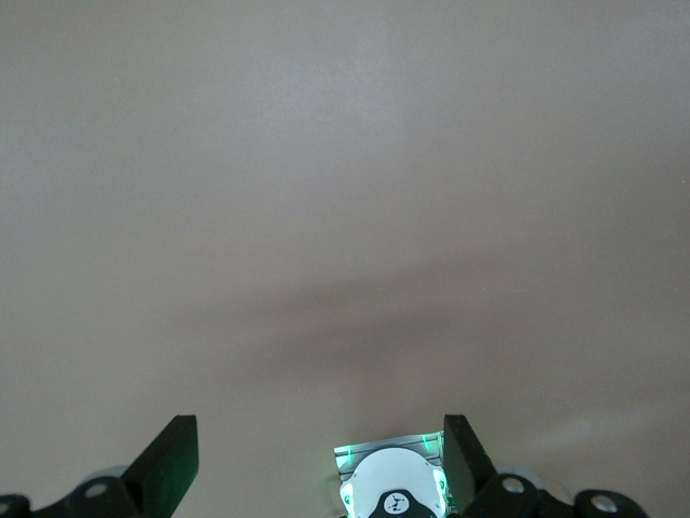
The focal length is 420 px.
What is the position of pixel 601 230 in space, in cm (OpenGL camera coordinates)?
(39.2, 5.2, -64.4)

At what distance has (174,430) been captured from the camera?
137mm

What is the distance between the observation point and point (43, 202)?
2.000 ft

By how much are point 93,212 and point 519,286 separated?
660 mm

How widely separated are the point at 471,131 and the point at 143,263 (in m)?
0.529

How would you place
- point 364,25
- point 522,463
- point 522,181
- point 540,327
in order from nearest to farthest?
point 364,25 → point 522,181 → point 540,327 → point 522,463

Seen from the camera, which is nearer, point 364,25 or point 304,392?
point 364,25

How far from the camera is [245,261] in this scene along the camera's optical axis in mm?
639

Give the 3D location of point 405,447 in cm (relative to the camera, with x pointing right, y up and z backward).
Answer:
(10.0, -31.7, -72.0)

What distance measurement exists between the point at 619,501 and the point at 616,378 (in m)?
0.738

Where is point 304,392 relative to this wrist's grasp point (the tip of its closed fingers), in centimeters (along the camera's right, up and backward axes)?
(-6.2, -15.0, -52.6)

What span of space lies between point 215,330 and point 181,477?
55.0cm

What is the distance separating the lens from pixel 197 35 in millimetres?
566

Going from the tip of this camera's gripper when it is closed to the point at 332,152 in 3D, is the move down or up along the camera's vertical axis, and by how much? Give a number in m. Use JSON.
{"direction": "up", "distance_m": 0.223}

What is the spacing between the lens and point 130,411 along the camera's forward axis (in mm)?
689

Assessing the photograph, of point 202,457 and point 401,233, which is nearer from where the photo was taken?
point 401,233

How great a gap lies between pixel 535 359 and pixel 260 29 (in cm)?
65.6

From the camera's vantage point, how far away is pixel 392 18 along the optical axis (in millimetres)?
569

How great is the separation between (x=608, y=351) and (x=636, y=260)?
156 mm

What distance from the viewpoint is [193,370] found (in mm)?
676

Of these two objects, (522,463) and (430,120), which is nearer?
(430,120)

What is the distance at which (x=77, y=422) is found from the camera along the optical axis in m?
0.691

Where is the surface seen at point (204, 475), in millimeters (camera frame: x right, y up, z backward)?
(-250, -368, -721)

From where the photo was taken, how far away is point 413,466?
68.7cm

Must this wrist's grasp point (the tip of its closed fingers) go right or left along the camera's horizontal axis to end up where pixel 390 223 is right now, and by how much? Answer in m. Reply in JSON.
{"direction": "right", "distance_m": 0.074}

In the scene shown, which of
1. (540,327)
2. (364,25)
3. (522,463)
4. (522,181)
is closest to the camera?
(364,25)

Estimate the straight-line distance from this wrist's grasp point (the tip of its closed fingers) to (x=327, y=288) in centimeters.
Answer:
48.9
